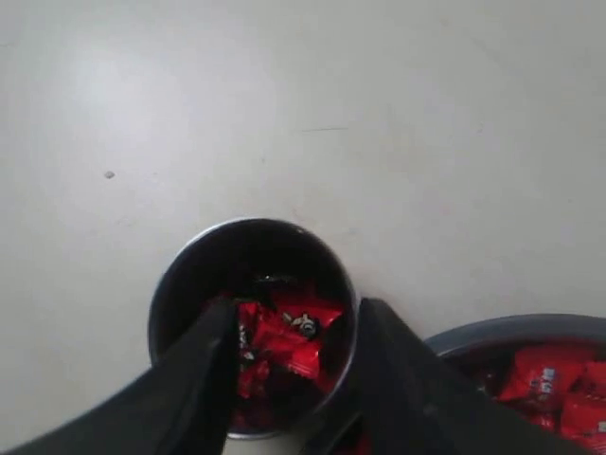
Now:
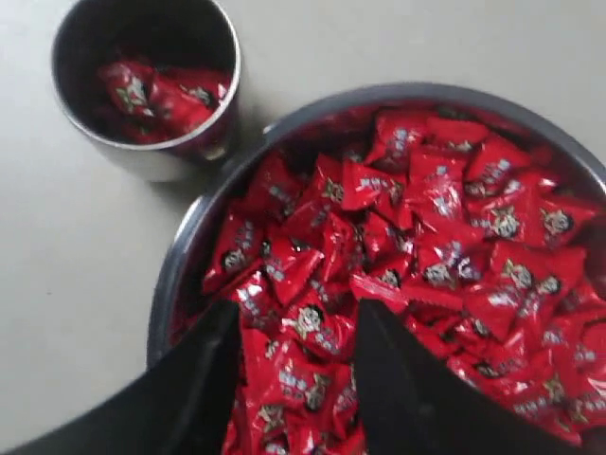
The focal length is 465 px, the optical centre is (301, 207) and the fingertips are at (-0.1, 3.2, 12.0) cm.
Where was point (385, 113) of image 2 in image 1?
[528, 350]
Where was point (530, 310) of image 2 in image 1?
out of view
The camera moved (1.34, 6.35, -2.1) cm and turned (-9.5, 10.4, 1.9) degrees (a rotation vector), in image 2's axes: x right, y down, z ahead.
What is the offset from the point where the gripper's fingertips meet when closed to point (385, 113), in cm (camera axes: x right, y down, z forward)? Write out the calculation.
In image 1: (528, 350)
Lens distortion: small
Corrected for the turn = (528, 350) rotated by (9.5, -10.4, -1.9) degrees = (428, 257)
Parallax in y = 257 - 113 = 144 px
Pixels from centre = 257 - 207 = 50 px
Depth = (focal length * move down - pixels from centre * move ahead) / parallax = (465 * 6.35 - 50 * (-2.1)) / 144 = (2952.75 - (-105)) / 144 = 3057.75 / 144 = 21.2 cm
Right of the camera = (x - centre x) * depth / focal length = (385 - 301) * 21.2 / 465 = 3.8 cm
Down from the camera = (y - centre y) * depth / focal length = (113 - 207) * 21.2 / 465 = -4.3 cm
From the fingertips = (right, down, depth) - fingertips = (3.8, -4.3, 21.2) - (-0.1, 3.2, 12.0) = (3.9, -7.5, 9.2) cm
Is that point where the fingertips would close? no
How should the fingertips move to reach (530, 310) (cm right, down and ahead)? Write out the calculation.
In image 1: out of view, so can't triangulate
Depth: about 21.8 cm
Right of the camera = (x - centre x) * depth / focal length = (530 - 301) * 21.8 / 465 = 10.7 cm
Down from the camera = (y - centre y) * depth / focal length = (310 - 207) * 21.8 / 465 = 4.8 cm
From the fingertips = (right, down, depth) - fingertips = (10.7, 4.8, 21.8) - (-0.1, 3.2, 12.0) = (10.8, 1.6, 9.8) cm
Is that point where the fingertips would close? no
